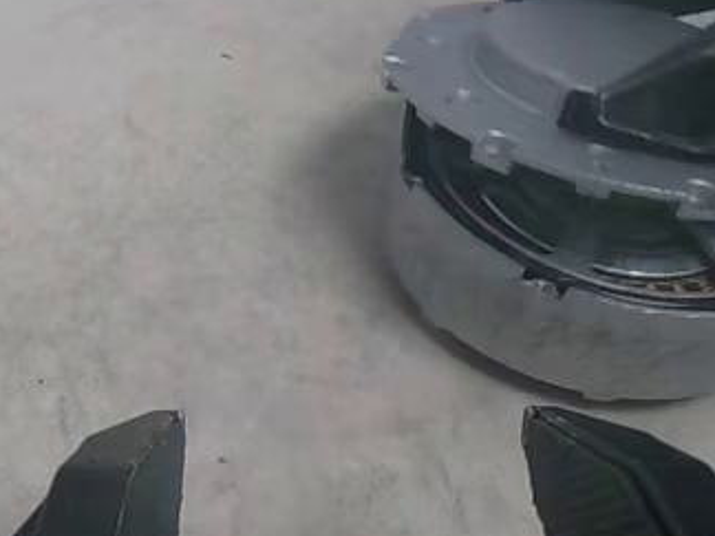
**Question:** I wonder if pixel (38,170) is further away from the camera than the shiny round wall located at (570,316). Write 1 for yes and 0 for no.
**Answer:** 1

